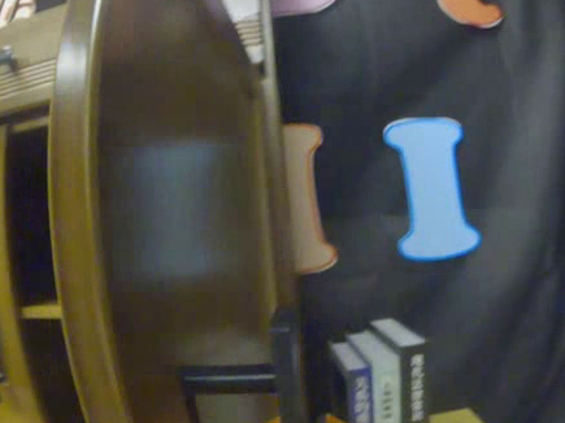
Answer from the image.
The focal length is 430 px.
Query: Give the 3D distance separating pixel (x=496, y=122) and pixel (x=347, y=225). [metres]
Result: roughly 0.399 m
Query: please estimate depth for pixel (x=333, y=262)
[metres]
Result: The camera is 0.752 m from pixel (x=333, y=262).
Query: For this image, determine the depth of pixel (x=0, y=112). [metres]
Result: I'd say 0.357 m.
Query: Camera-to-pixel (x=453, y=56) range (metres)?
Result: Approximately 0.776 m.
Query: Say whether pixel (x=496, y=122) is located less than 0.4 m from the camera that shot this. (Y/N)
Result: N
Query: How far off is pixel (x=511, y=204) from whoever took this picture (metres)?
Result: Approximately 0.740 m.
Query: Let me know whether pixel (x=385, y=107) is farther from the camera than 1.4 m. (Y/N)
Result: N
